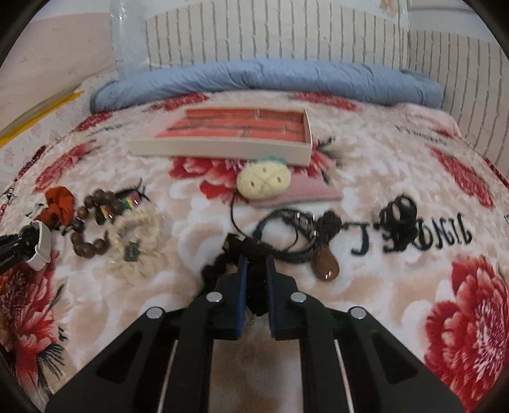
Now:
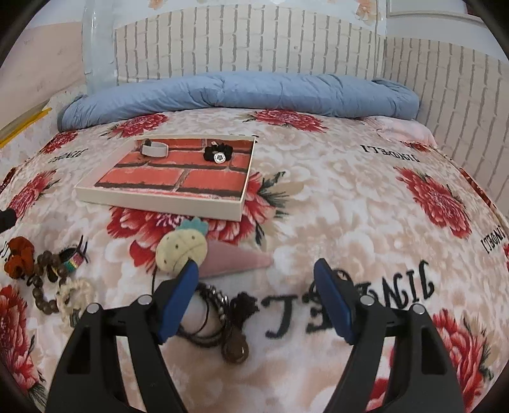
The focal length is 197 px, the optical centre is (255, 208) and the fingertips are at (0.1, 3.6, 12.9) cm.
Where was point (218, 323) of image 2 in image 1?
[307, 241]
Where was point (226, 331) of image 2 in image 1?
[316, 248]
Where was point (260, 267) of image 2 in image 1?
[335, 198]
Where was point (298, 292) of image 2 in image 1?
[369, 220]
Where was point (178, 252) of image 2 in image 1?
[267, 174]
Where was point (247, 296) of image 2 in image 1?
[335, 214]
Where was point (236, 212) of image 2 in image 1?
[306, 155]
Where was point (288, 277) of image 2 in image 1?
[359, 208]
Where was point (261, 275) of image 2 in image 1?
[337, 205]
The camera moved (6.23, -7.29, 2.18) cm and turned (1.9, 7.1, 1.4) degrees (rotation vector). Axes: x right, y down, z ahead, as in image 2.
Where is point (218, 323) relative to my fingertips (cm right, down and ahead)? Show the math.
In image 1: (307, 241)
Lens distortion: too large to triangulate
Depth ≈ 16.5 cm
Right of the camera ≈ -3.5 cm
Down from the camera ≈ 11.2 cm
Offset = (right, down, depth) - fingertips = (-3.5, 11.2, 16.5) - (0.1, 3.6, 12.9) = (-3.6, 7.6, 3.6) cm
Would the fingertips close on that exact spot? no
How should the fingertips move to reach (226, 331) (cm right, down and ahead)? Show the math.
In image 1: (316, 248)
Lens distortion: too large to triangulate
Depth ≈ 15.2 cm
Right of the camera ≈ -2.6 cm
Down from the camera ≈ 11.2 cm
Offset = (right, down, depth) - fingertips = (-2.6, 11.2, 15.2) - (0.1, 3.6, 12.9) = (-2.7, 7.6, 2.3) cm
Would the fingertips close on that exact spot? no
